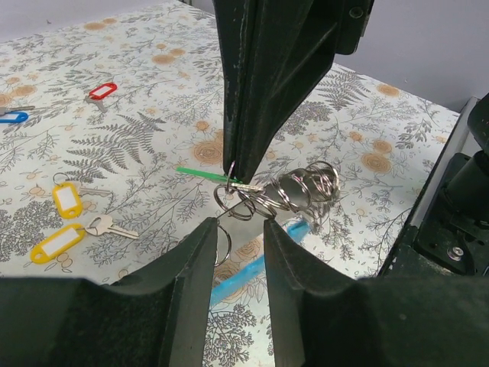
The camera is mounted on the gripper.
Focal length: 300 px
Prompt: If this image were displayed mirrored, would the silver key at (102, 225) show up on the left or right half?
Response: Right

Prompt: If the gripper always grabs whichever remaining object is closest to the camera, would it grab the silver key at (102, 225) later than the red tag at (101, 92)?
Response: No

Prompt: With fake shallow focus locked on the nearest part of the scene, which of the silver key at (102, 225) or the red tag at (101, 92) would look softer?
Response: The red tag

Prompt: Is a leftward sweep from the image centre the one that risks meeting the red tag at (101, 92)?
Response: Yes

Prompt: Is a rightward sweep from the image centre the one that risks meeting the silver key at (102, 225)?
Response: No

